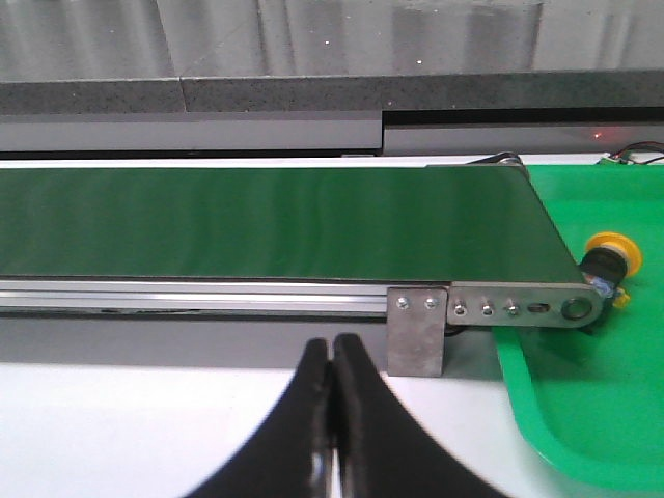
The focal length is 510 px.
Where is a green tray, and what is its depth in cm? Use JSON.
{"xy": [602, 415], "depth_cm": 28.8}
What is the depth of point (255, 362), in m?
0.34
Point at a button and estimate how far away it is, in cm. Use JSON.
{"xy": [606, 259], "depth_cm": 36.0}
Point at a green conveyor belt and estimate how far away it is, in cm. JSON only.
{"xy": [270, 223], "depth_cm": 35.0}
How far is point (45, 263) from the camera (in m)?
0.32
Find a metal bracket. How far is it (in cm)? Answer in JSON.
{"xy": [417, 332], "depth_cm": 30.2}
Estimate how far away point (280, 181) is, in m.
0.40
